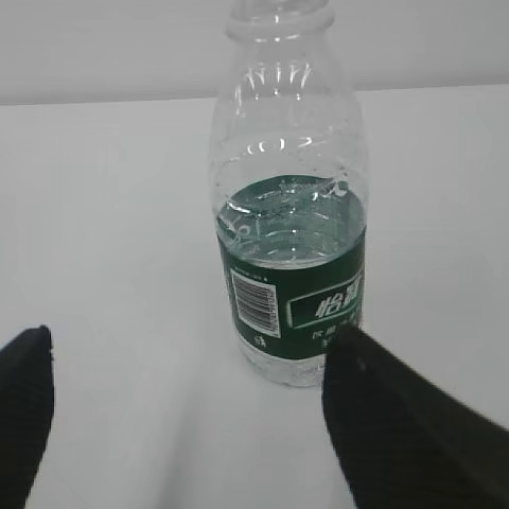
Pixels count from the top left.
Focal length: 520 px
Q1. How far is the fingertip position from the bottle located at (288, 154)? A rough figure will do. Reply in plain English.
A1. 8 centimetres away.

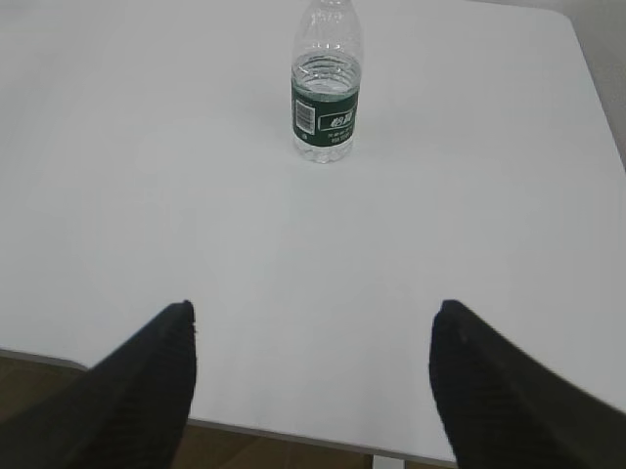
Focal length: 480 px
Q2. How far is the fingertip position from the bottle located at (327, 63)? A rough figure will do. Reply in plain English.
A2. 30 centimetres away.

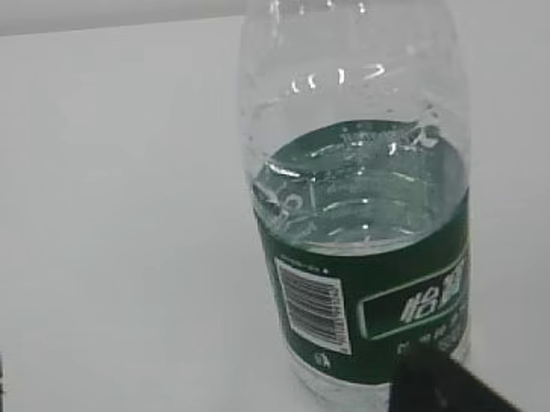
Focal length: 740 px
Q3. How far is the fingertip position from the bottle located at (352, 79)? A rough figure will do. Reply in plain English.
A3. 9 centimetres away.

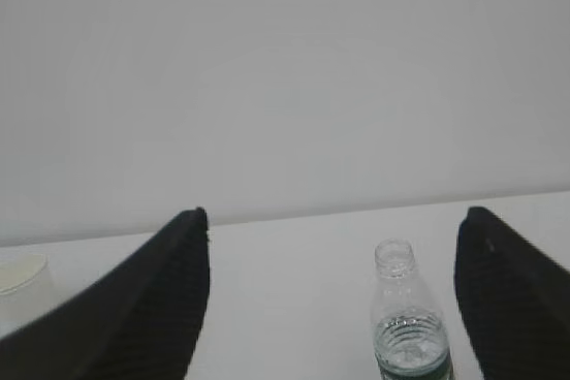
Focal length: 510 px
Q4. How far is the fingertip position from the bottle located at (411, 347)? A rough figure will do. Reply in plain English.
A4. 31 centimetres away.

